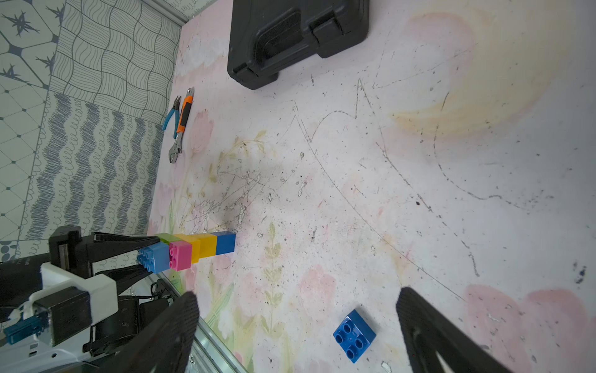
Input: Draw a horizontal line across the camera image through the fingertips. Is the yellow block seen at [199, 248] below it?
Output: No.
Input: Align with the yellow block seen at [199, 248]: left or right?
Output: Left.
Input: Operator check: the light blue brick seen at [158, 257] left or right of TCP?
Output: Left.
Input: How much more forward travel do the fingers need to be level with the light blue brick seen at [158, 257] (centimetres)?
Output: Approximately 14.9 centimetres.
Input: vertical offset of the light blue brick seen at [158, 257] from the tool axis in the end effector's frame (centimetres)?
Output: Down: 12.5 centimetres.
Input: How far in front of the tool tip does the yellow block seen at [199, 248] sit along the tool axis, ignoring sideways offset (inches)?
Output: Approximately 7.2 inches.
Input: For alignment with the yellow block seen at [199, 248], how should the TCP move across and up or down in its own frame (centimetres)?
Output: Left: 15.1 centimetres, down: 14.2 centimetres.
